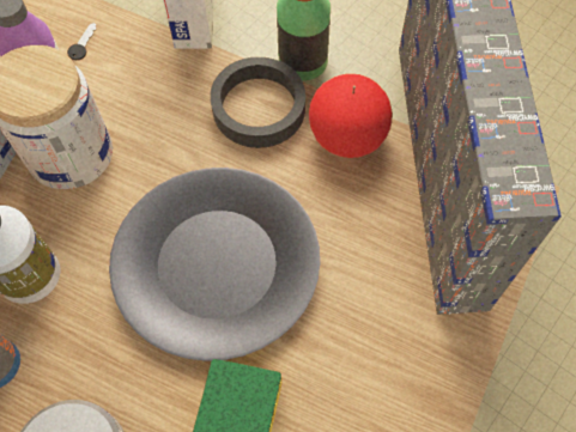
How far off is the plate at column 214, row 263 from whoever took this picture in inches?
Answer: 26.9
Less than 50 inches between the lens and the jar at column 48, row 116? Yes or no?
Answer: yes
What's nearer the camera in this picture, the bottle at column 6, row 251 or the box at column 472, row 128?
Answer: box
Compute the depth of the spot at column 498, row 253 in camera coordinates. Give it in inches.
Answer: 21.0
Estimate the true distance between the box at column 472, row 128 and the spot at column 204, row 36. Give it in inches.
Answer: 14.6
Would you say the spot at column 570, row 272 or the spot at column 350, row 58 is farther from the camera?
Answer: spot at column 350, row 58
